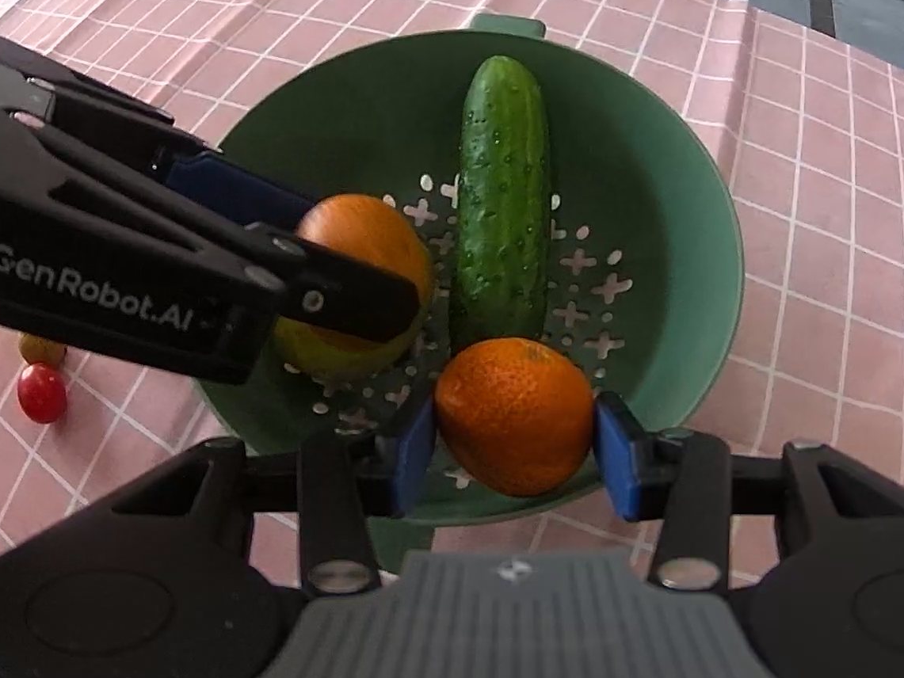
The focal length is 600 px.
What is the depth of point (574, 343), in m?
0.254
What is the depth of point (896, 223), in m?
0.301
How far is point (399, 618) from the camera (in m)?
0.050
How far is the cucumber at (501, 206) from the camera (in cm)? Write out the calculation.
Real size ~ 3.5 cm
Edges: (459, 204), (549, 210)
Apparent size = sqrt((549 - 459)**2 + (210 - 204)**2) = 90 px
Distance = focal length * real size / apparent size = 600 * 3.5 / 90 = 23.3 cm
